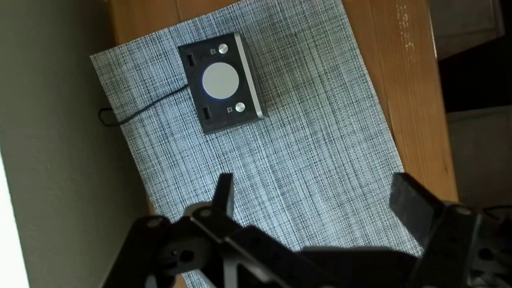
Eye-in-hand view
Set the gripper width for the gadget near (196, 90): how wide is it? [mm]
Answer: 70 millimetres
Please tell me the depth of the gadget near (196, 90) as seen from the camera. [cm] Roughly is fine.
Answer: 32 centimetres
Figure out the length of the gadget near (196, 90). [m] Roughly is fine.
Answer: 0.10 metres
